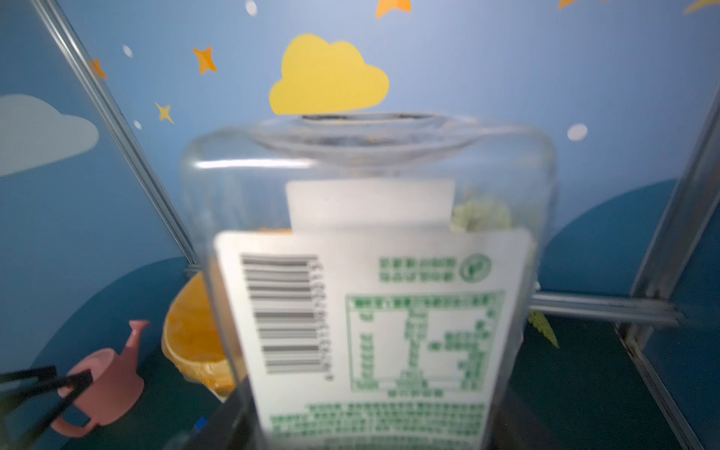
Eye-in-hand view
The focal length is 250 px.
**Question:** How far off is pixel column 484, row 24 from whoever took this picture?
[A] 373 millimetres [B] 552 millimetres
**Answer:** [A] 373 millimetres

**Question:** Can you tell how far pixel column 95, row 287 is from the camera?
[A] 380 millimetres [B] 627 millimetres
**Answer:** [B] 627 millimetres

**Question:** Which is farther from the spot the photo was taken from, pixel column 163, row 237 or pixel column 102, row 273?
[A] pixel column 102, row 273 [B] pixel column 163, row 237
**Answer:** [B] pixel column 163, row 237

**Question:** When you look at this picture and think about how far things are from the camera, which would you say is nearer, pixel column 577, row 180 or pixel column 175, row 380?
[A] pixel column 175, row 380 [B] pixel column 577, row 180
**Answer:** [B] pixel column 577, row 180

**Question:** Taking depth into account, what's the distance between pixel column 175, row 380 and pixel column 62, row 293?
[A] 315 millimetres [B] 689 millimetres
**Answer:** [A] 315 millimetres

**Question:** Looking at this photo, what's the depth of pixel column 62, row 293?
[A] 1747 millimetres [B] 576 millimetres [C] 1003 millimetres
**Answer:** [B] 576 millimetres

